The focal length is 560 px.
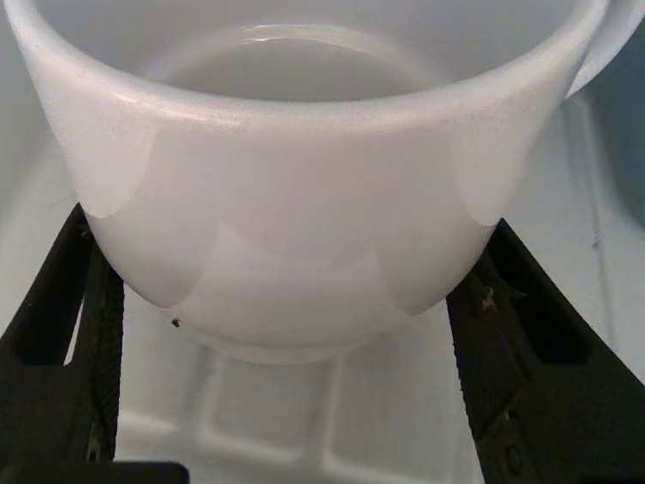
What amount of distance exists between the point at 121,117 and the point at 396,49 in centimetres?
7.9

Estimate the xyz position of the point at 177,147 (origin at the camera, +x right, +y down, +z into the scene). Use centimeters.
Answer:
(-1.6, -1.0, 5.8)

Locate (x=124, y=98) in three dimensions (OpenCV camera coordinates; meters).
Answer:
(-0.021, -0.015, 0.055)

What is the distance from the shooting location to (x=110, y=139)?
6.1 cm

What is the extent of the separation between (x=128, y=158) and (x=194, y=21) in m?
0.064

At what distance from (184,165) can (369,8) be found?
7.5 centimetres

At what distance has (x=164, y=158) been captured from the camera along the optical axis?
6.0 cm

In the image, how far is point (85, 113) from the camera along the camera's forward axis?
0.199ft

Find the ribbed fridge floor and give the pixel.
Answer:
(284, 431)

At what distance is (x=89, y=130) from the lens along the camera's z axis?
0.063 metres

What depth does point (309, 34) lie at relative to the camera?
123 millimetres

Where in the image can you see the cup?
[303, 172]

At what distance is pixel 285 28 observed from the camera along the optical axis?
0.401ft

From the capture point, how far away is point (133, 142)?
0.196ft

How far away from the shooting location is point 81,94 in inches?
2.30
